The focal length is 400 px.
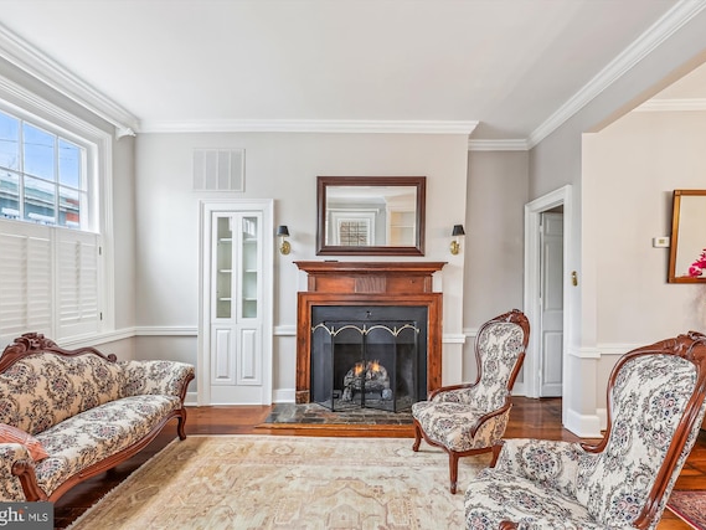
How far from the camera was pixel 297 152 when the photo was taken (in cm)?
433

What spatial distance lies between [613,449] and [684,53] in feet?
7.54

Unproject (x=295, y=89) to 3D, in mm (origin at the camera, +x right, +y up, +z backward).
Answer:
(-492, 1516, -3512)

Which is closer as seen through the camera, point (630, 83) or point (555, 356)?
point (630, 83)

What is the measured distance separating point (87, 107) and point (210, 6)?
6.40ft

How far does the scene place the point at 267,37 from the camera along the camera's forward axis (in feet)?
8.92

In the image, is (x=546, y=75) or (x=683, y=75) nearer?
(x=683, y=75)

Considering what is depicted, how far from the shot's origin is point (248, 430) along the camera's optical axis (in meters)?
3.64

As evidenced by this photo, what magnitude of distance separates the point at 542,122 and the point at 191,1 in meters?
3.35

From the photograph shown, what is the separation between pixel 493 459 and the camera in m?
2.09

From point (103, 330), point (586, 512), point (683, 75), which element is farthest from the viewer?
point (103, 330)

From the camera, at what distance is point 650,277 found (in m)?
3.62

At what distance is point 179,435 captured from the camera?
3.41m

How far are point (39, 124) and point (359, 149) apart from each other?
2.78m

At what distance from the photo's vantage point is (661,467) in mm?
1471

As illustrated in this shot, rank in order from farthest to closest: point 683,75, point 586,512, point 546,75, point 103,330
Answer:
point 103,330 → point 546,75 → point 683,75 → point 586,512

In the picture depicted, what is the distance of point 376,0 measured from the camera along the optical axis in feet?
7.60

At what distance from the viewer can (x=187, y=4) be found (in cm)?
240

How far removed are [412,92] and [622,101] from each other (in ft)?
5.28

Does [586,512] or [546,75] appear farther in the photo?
[546,75]

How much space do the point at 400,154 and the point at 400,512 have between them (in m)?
3.26

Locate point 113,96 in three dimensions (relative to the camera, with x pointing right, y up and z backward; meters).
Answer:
(-2.17, 1.53, -3.73)

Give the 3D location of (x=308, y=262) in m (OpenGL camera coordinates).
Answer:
(-0.45, 0.03, -4.11)
